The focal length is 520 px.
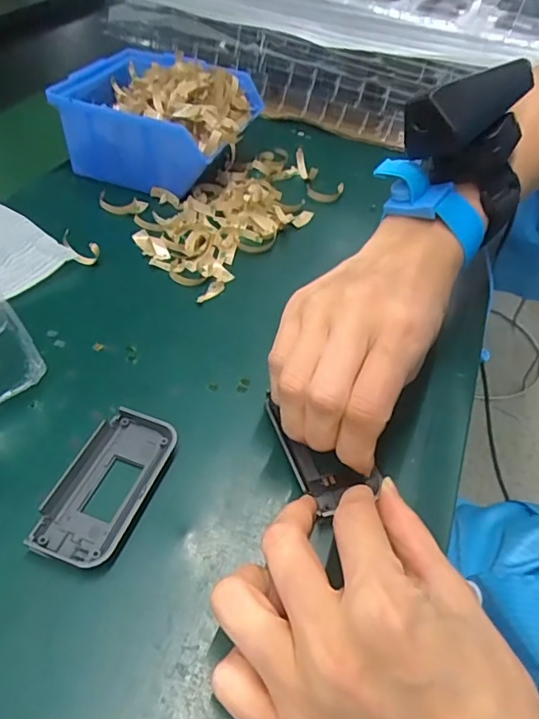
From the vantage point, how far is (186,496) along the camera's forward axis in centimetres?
24.1

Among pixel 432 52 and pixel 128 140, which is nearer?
pixel 128 140

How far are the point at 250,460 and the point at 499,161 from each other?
195 millimetres

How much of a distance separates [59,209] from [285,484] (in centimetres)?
28.2

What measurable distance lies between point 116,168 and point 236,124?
10.1 centimetres

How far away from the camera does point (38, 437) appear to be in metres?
0.257

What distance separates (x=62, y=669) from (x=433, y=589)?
0.453ft

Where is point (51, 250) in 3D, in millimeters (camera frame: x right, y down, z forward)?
(-144, -72, 345)

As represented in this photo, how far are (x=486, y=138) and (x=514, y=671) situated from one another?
0.228 m

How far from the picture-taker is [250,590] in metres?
0.180

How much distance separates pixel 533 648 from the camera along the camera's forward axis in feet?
0.988

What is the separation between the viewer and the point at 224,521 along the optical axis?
9.25 inches

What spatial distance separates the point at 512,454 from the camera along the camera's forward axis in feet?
3.784

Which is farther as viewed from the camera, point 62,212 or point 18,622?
point 62,212

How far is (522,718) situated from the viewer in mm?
159

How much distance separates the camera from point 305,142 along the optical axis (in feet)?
1.655

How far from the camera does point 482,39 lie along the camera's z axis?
428 mm

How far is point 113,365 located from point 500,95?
0.247m

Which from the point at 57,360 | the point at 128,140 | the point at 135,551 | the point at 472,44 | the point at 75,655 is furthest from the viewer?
the point at 472,44

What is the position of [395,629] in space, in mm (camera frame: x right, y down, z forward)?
(37, 80, 154)

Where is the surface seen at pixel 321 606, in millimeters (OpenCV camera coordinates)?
(17, 81, 171)

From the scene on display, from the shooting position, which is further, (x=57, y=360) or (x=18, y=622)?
(x=57, y=360)

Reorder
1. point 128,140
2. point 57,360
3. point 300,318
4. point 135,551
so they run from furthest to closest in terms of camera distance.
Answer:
point 128,140 > point 57,360 > point 300,318 > point 135,551
